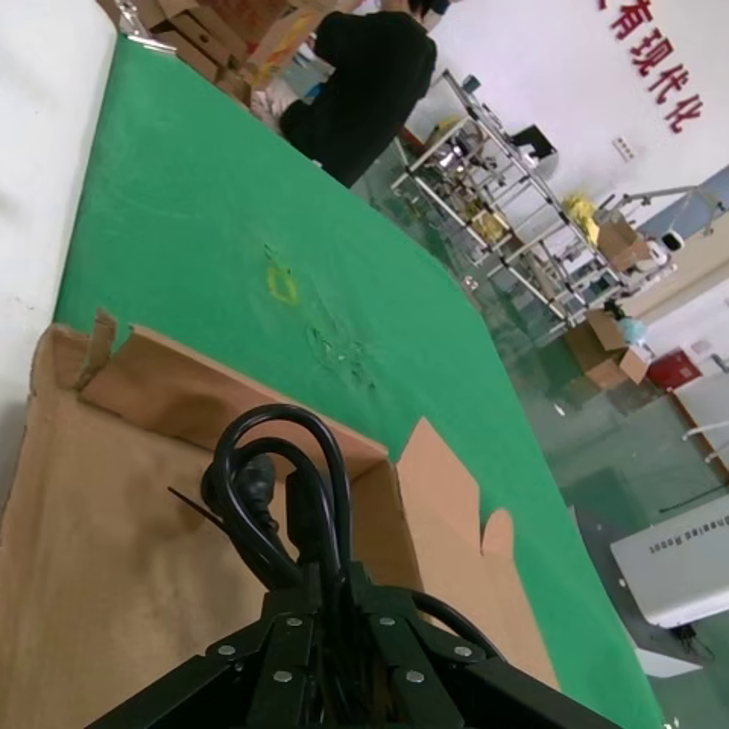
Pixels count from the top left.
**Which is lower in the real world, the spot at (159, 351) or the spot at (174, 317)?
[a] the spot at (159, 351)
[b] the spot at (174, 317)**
[b] the spot at (174, 317)

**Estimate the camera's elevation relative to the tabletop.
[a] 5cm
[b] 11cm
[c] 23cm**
[c] 23cm

